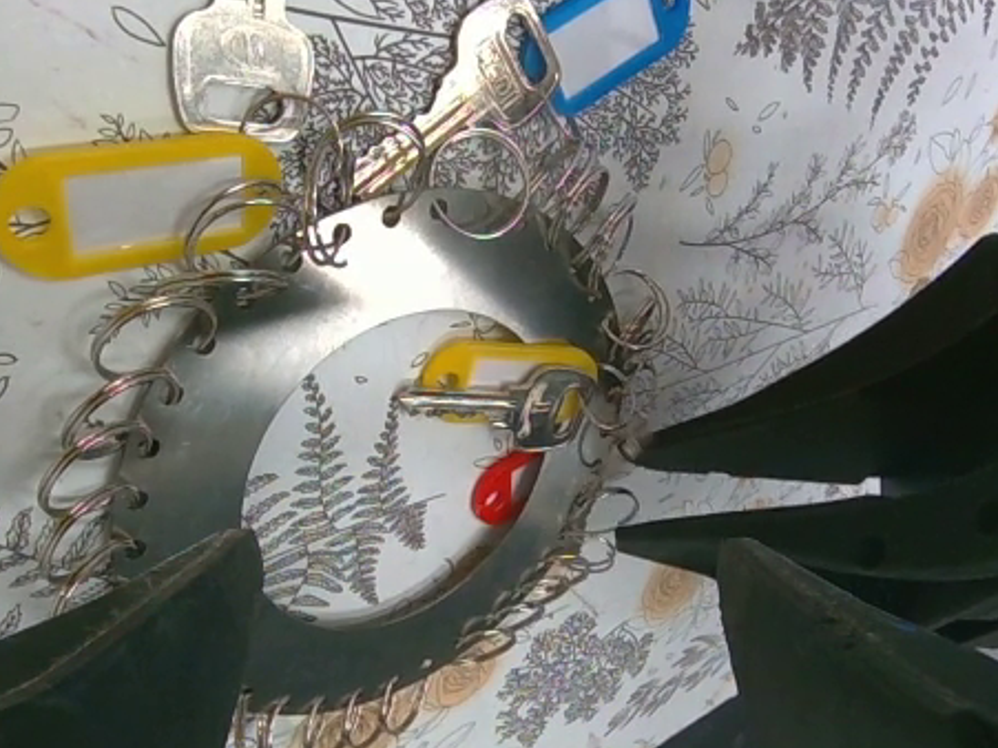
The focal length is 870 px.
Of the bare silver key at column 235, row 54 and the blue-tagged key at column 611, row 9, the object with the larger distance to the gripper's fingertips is the blue-tagged key.
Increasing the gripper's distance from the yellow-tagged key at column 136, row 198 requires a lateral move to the right.
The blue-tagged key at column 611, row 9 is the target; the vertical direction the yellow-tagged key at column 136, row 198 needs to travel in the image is up.
